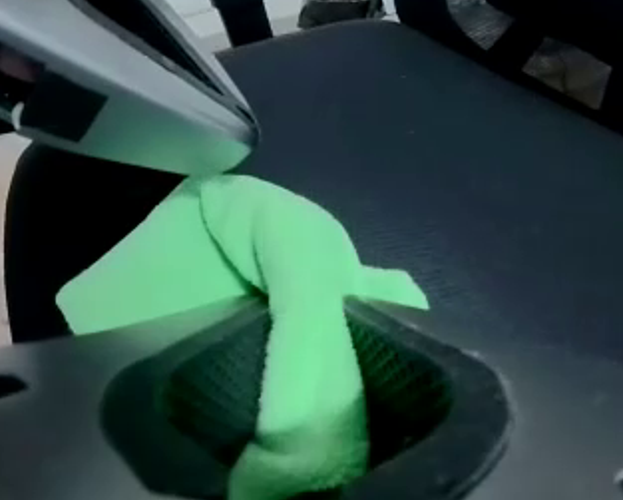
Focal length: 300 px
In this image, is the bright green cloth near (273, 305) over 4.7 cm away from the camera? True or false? True.
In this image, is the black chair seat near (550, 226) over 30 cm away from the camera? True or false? False.
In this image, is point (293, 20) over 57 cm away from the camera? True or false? True.
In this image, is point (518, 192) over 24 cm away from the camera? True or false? False.
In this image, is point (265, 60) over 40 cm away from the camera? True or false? False.
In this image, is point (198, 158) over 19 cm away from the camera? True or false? False.
